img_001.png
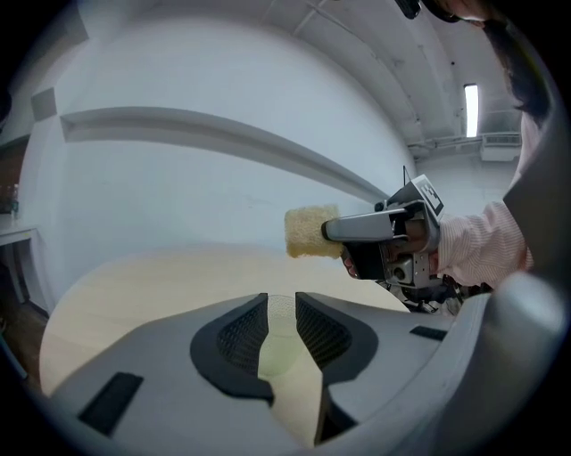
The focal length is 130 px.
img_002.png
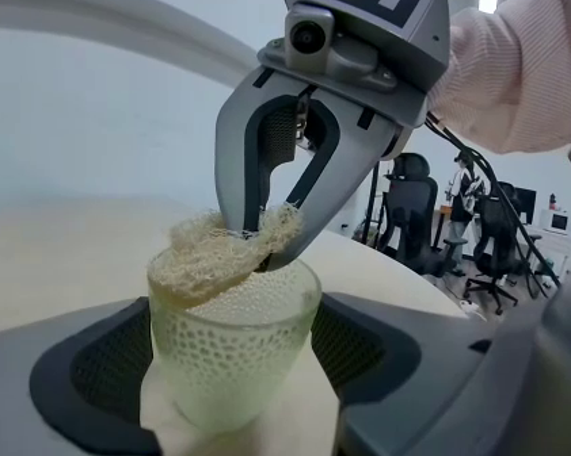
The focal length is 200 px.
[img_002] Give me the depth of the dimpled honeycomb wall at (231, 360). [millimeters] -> 68 mm
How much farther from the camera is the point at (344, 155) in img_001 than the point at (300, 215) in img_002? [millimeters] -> 921 mm
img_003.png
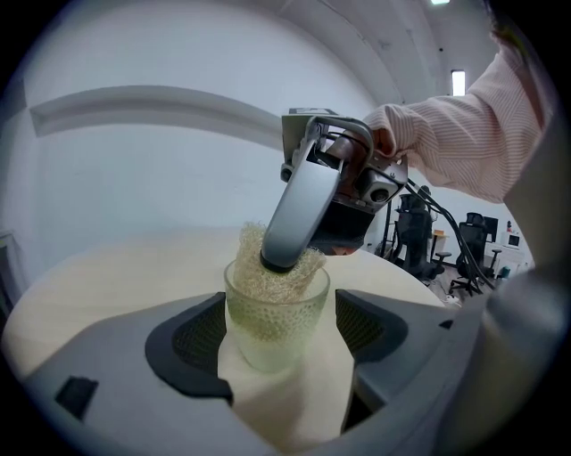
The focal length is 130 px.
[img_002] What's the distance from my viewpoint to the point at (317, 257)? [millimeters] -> 402 mm
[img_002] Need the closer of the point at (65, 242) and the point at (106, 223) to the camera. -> the point at (65, 242)
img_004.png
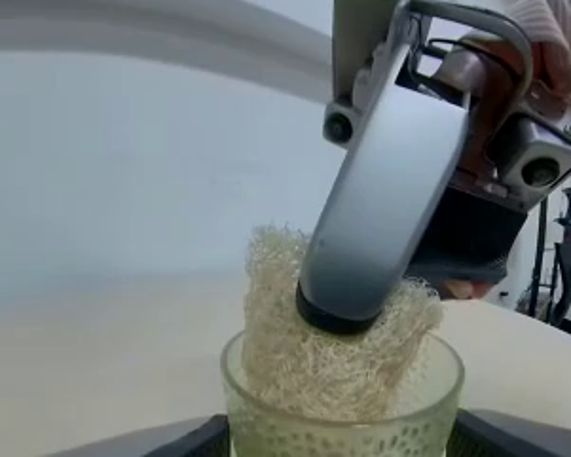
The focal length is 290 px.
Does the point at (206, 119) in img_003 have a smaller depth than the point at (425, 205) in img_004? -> nope
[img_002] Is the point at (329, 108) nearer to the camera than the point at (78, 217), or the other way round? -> the point at (329, 108)
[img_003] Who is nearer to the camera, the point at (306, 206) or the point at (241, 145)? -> the point at (306, 206)
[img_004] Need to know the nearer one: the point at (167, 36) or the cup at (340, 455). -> the cup at (340, 455)
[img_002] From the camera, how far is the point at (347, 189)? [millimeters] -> 90 mm
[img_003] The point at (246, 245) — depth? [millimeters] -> 88 mm
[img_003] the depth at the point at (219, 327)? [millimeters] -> 63 mm
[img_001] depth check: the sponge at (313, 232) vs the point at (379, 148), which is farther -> the point at (379, 148)
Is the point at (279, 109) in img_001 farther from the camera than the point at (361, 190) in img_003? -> yep
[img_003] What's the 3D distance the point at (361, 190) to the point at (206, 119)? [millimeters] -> 887 mm
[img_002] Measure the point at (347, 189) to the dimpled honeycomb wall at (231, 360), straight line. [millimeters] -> 83 mm
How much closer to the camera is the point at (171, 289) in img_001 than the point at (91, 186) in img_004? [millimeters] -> 382 mm
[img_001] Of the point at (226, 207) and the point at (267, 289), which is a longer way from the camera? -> the point at (226, 207)
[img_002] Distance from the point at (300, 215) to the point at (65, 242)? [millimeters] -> 360 mm
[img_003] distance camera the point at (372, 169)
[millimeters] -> 97 mm
